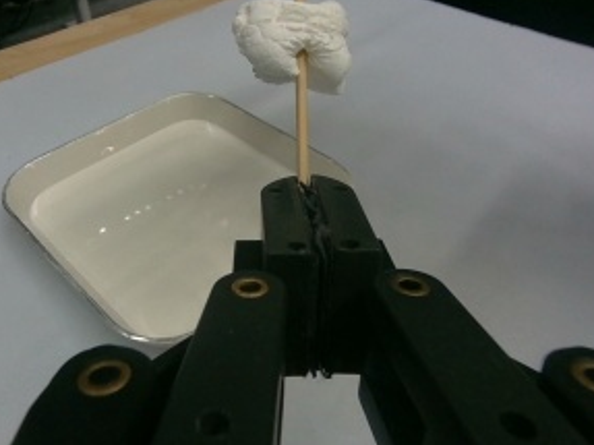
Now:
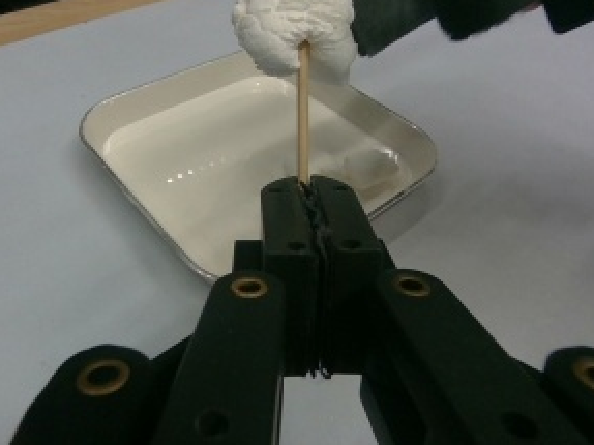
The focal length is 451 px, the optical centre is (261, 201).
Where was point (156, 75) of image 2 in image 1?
[83, 129]
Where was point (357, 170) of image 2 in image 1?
hidden
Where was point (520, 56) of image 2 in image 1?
[434, 78]
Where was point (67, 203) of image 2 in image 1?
out of view
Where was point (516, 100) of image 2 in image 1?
[431, 122]
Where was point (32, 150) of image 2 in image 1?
out of view
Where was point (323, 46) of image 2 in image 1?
moved
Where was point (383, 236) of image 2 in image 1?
hidden
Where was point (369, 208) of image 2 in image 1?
hidden
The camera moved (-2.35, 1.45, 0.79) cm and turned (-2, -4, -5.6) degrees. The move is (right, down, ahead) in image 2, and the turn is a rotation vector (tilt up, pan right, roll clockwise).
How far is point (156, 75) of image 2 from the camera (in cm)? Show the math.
In image 1: (83, 129)
Lens distortion: small
With the camera's turn undone = (83, 129) rotated by (2, 4, 5.6) degrees = (126, 99)
Disparity in x = 126 - 156 = -30 px
Pixels from centre = 126 - 261 = -135 px
Depth = (focal length * move right - pixels from centre * move ahead) / disparity = (451 * (-2.35) - (-135) * 0.79) / (-30) = (-1059.85 - (-106.65)) / (-30) = -953.2 / (-30) = 31.8 cm
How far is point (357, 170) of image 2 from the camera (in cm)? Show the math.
In image 1: hidden, so can't triangulate
Depth ~ 24.9 cm
